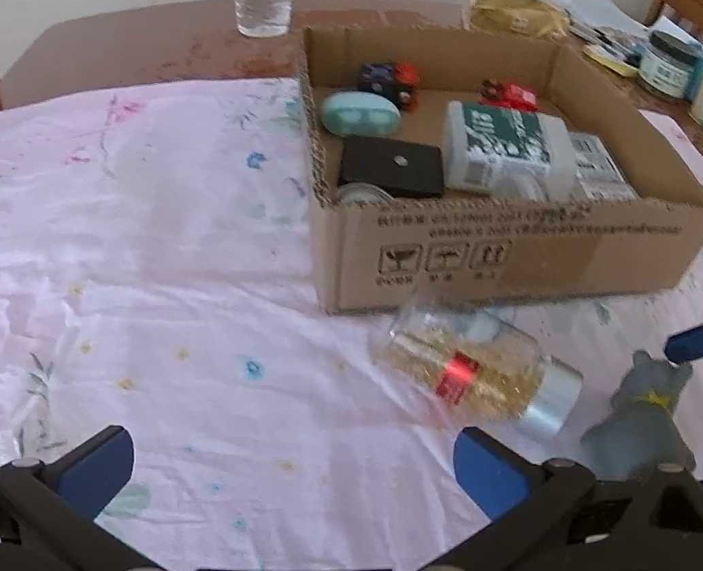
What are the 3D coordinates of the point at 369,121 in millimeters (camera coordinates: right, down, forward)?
(14, -117, 351)

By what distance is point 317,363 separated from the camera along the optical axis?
0.252 meters

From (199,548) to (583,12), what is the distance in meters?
1.404

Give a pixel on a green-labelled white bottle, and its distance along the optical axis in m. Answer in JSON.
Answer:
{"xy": [503, 147], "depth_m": 0.294}

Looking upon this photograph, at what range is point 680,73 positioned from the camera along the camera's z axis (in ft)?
1.664

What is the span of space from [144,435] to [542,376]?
0.602 feet

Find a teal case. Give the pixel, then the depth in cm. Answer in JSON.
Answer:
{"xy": [360, 114], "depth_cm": 34.9}

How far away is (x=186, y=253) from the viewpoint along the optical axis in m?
0.290

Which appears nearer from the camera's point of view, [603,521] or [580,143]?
[603,521]

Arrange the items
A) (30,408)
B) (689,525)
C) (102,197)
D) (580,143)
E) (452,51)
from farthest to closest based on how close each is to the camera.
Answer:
(452,51) > (580,143) > (102,197) > (30,408) > (689,525)

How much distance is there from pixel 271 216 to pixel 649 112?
0.471 metres

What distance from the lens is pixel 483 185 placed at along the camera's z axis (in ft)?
0.998

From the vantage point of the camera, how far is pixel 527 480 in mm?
99

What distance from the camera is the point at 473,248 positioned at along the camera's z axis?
244mm

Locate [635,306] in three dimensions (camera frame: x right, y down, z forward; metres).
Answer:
(0.188, 0.011, 0.296)

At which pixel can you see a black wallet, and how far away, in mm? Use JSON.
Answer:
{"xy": [391, 167], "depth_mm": 318}

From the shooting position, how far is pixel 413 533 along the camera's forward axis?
199 mm

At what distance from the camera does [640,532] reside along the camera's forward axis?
0.064 m

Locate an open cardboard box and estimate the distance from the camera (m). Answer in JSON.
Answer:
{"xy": [503, 263], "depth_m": 0.255}

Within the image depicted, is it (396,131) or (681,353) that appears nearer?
(681,353)

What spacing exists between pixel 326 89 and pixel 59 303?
280 millimetres
